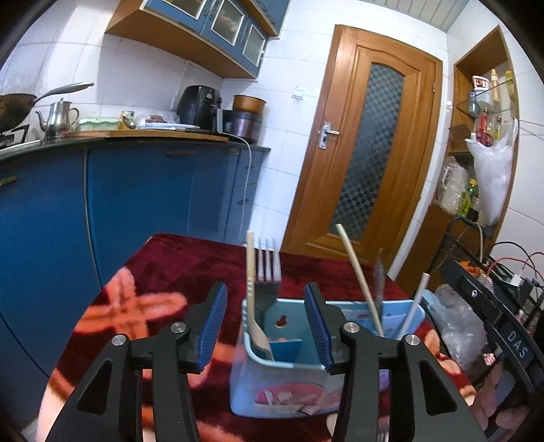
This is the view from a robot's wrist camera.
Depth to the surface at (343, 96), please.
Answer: 1076 millimeters
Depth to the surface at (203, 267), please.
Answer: 344 millimeters
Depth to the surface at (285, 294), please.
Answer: 332 millimeters
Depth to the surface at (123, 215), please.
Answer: 535 millimeters
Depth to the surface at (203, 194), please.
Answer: 929 millimeters
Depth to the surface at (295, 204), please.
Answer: 1447 millimeters
